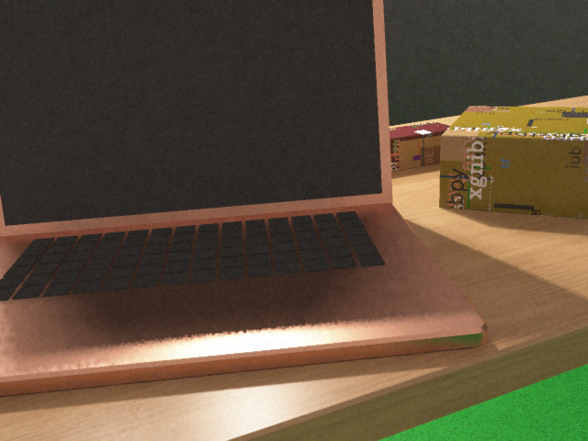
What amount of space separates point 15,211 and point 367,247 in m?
0.293

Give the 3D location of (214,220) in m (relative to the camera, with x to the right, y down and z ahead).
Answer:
(-0.067, 0.000, 0.520)

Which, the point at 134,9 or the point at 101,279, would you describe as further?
the point at 134,9

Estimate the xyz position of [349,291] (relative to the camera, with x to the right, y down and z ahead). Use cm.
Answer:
(3.4, 4.4, 38.1)

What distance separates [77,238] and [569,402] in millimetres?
1241

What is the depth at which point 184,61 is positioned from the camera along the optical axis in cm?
50.3

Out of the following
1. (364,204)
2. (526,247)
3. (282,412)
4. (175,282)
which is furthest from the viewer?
(364,204)

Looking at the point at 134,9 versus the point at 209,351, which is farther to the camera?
the point at 134,9

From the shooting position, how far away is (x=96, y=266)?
0.440 m

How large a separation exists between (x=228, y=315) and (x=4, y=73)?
0.291 metres

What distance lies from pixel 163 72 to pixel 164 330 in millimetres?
241

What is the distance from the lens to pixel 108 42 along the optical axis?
0.496 metres

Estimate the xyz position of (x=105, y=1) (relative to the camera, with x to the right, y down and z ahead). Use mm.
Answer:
(-149, -173, 491)

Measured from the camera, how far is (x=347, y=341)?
0.327 metres

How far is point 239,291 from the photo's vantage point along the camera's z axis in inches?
15.37

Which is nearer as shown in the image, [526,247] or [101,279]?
[101,279]

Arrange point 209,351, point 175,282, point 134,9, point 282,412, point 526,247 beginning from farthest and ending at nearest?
point 134,9 > point 526,247 > point 175,282 > point 209,351 > point 282,412

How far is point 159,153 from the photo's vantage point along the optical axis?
514 mm

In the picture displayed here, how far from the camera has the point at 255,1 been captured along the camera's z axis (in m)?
0.500

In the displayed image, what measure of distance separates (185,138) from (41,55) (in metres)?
0.129

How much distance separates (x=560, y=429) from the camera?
4.257 feet

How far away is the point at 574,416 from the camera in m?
1.333

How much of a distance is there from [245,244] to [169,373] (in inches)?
6.26
